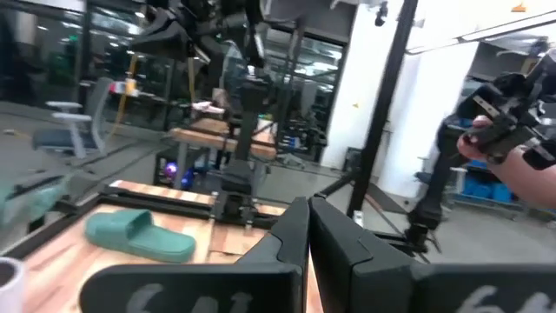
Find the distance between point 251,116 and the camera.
The range from the camera to point 251,116 is 2.5 feet.

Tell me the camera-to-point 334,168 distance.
The z-distance from the camera to point 334,168 is 17.4 feet.

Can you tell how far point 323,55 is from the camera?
From the viewpoint of this photo, point 323,55 is 16.6 feet away.

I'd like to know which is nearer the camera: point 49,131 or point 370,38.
Between point 370,38 and point 49,131, the nearer to the camera turns out to be point 49,131.

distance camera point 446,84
Looking through the camera, point 446,84 is about 14.1 feet away.

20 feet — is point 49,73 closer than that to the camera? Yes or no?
Yes.

